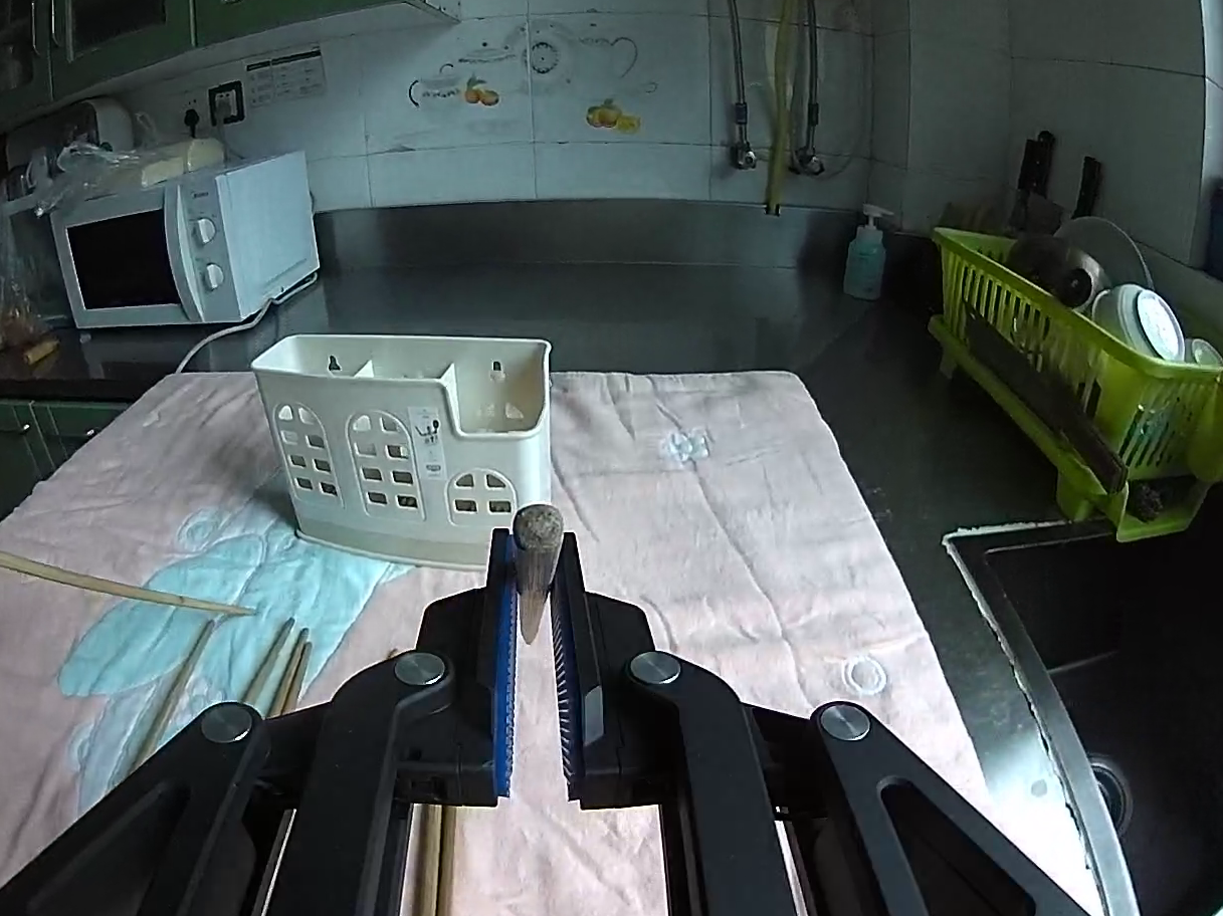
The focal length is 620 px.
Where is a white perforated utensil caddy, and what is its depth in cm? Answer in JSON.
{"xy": [412, 448], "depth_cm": 37.5}
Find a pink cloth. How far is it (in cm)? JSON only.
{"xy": [714, 507], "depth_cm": 45.4}
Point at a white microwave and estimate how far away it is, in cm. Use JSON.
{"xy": [194, 248], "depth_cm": 85.5}
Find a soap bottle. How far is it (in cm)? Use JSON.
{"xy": [864, 262], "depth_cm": 91.7}
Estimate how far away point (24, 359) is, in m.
0.898
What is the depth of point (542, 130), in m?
1.074
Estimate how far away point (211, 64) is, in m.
1.012
